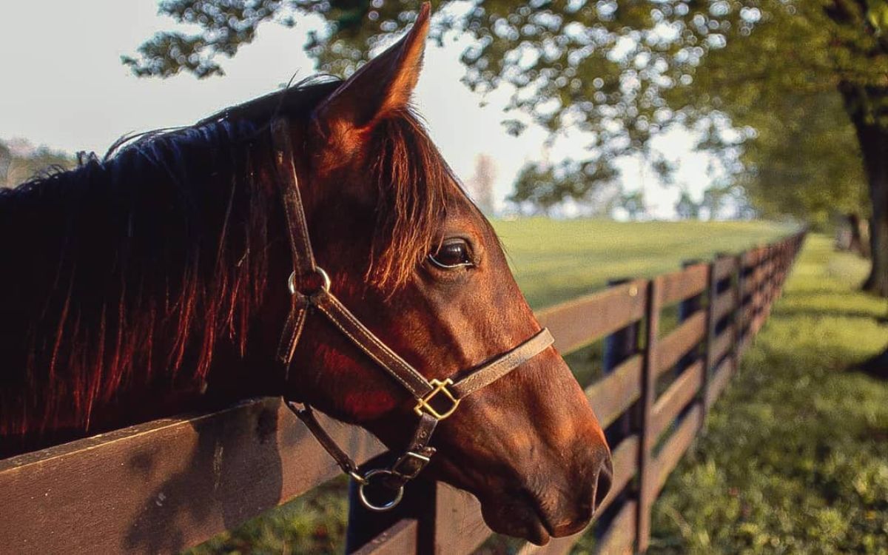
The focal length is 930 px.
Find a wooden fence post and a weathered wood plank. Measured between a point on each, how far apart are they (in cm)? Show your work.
Wooden fence post: at (613, 360), depth ≈ 311.8 cm
Weathered wood plank: at (594, 314), depth ≈ 266.1 cm
Offset in the image plane ≈ 22.0 cm
Depth offset = 311.8 - 266.1 = 45.7 cm
Distance = sqrt(offset in the image plane^2 + depth offset^2) = sqrt(22.0^2 + 45.7^2) = 50.7 cm
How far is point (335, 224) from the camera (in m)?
1.67
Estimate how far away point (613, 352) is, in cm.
312.0
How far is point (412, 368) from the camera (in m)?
1.68
